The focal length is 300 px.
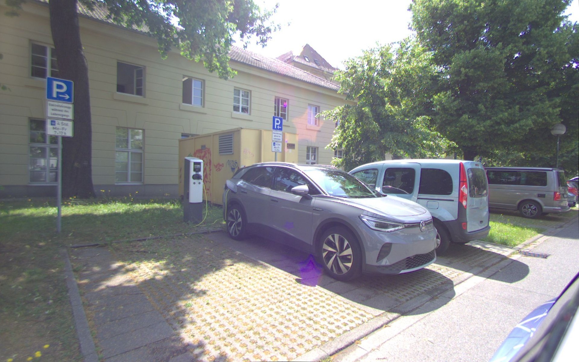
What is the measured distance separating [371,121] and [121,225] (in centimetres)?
786

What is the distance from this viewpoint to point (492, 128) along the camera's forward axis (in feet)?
46.1

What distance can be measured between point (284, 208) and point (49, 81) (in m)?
4.80

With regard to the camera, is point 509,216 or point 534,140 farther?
point 534,140

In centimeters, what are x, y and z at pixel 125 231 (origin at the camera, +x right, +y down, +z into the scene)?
(-333, 109, 623)

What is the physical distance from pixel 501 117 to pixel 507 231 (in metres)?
6.80

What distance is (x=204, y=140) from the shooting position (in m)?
11.5

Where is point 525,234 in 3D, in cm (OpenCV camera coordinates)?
(626, 144, 781)

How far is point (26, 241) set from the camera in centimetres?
503

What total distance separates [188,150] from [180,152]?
0.97 metres

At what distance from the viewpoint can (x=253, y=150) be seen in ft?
31.6

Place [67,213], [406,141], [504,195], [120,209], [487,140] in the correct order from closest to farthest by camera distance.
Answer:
[67,213], [120,209], [406,141], [504,195], [487,140]

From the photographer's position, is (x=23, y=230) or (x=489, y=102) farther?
(x=489, y=102)

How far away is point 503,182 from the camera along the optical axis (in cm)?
1253

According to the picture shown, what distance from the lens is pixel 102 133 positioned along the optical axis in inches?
563

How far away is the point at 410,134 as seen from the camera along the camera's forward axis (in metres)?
10.2

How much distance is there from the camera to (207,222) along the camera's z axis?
7.63 meters

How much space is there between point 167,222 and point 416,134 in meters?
8.23

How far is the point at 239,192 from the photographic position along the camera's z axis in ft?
20.3

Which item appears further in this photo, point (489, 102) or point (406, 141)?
point (489, 102)

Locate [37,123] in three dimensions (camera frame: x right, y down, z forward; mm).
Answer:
(-12622, -2630, 15226)

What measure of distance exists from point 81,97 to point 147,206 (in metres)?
5.14

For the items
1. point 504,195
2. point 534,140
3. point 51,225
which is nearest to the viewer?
point 51,225
